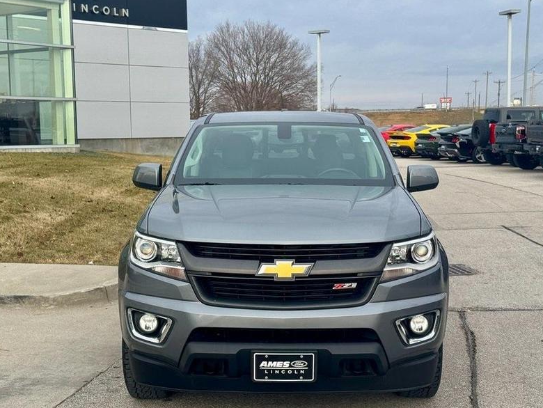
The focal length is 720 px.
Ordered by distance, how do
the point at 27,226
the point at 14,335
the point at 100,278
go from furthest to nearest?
1. the point at 27,226
2. the point at 100,278
3. the point at 14,335

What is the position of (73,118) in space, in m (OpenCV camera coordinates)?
(-5.81, -2.50, 21.22)

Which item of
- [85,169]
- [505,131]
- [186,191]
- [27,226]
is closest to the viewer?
[186,191]

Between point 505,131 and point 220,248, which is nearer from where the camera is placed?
point 220,248

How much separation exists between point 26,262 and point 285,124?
4.26 metres

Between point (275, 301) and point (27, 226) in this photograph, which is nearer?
point (275, 301)

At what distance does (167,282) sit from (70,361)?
1870 mm

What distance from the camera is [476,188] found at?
17.7 meters

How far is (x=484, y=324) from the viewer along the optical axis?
239 inches

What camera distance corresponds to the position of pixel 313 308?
3679 mm

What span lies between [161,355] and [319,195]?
1.43 metres

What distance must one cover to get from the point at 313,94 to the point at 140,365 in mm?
61794

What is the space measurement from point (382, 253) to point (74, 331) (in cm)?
326

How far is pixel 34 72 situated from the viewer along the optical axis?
20.5 meters

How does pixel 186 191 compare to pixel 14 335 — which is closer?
pixel 186 191

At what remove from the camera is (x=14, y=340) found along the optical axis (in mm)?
5813

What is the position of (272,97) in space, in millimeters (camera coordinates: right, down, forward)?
(95, -9343, 63308)

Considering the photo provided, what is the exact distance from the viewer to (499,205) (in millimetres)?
14163

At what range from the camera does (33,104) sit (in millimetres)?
20473

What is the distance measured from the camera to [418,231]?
400 centimetres

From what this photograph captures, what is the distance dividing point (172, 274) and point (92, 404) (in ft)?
3.76

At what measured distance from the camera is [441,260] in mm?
4065

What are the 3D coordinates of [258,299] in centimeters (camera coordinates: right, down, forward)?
(-7, 50, 374)
